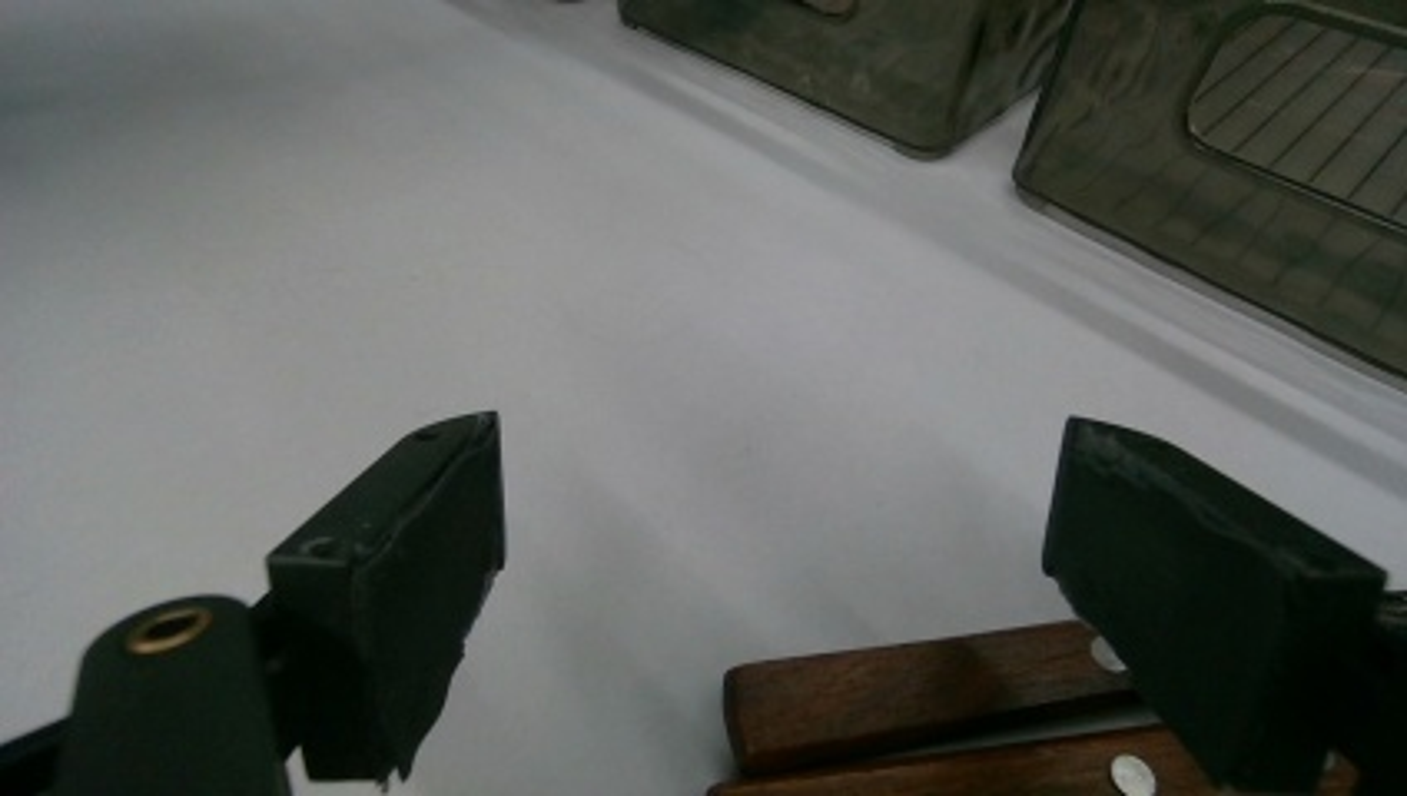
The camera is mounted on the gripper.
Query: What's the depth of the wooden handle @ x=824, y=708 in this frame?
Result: The wooden handle @ x=824, y=708 sits about 4.3 inches away.
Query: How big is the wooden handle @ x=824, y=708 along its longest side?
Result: 2.3 inches.
